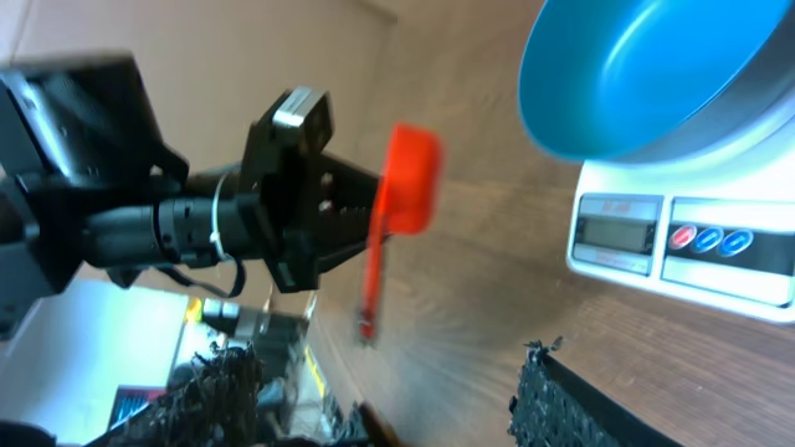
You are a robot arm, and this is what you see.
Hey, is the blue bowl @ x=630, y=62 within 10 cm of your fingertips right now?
No.
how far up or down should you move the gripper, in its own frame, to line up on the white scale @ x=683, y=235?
Down 4.2 cm.
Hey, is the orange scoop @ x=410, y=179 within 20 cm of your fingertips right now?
Yes.
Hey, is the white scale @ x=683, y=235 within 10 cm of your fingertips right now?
No.
